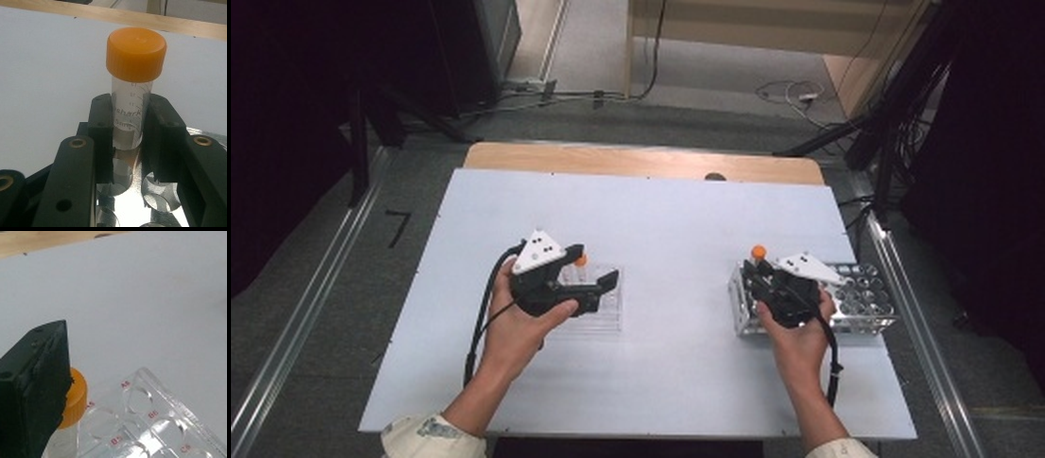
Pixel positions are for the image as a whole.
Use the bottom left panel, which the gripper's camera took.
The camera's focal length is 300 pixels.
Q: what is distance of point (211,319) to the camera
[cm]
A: The depth is 33.9cm.
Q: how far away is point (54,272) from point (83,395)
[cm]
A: I get 29.7cm.
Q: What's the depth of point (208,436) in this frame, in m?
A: The depth is 0.155m.
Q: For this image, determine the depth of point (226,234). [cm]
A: The depth is 51.8cm.
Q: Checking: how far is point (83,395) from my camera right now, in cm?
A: The depth is 9.3cm.
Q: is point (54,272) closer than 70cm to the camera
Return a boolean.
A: true
